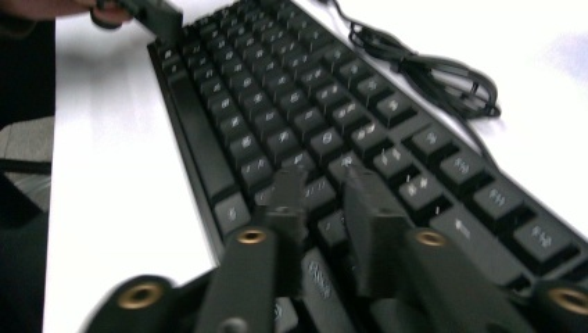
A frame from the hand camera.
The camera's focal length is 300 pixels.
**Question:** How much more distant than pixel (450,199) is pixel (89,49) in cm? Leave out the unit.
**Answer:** 18.3

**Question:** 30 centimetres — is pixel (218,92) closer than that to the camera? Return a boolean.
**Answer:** true

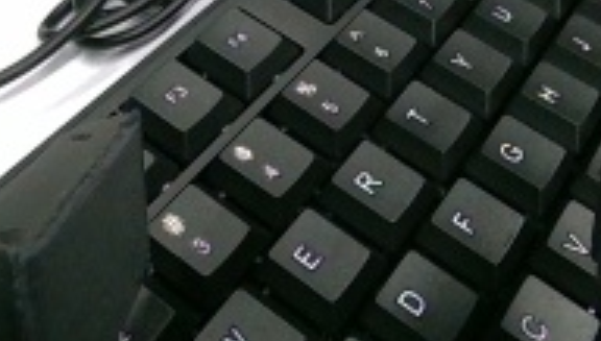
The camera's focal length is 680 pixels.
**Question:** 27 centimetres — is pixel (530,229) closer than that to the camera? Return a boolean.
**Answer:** true

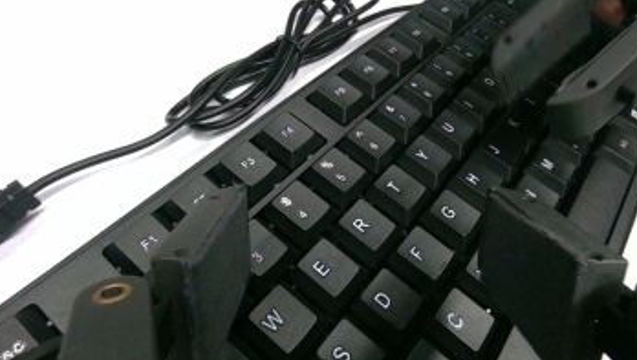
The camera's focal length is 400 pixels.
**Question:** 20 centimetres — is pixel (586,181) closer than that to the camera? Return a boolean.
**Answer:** true

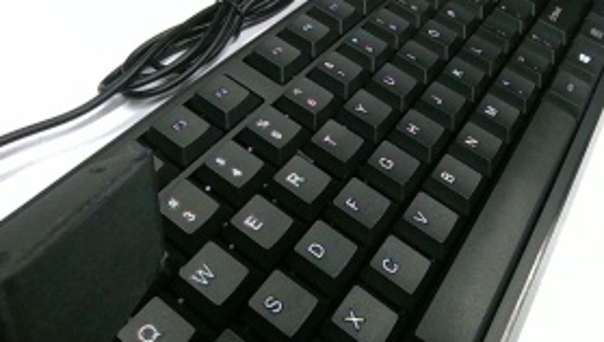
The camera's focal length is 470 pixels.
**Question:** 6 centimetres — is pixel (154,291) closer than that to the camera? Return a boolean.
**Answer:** false

